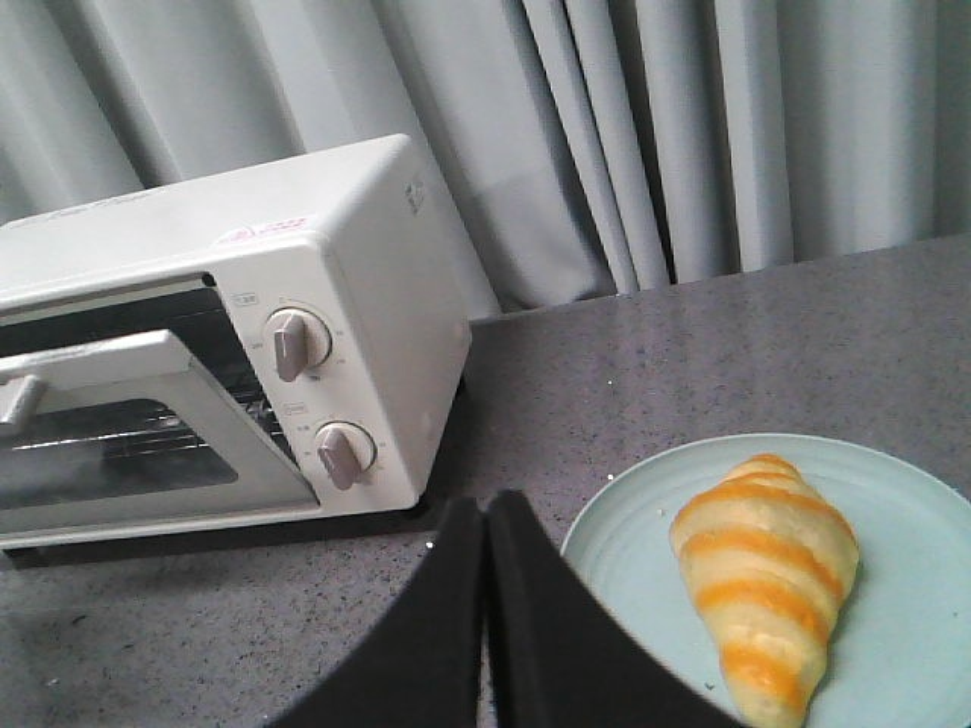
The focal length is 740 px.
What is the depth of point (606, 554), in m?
0.406
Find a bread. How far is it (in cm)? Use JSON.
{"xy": [766, 552], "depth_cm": 33.2}
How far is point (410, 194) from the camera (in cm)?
51.3
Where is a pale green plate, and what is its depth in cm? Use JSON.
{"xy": [898, 674], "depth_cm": 31.4}
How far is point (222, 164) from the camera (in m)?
0.700
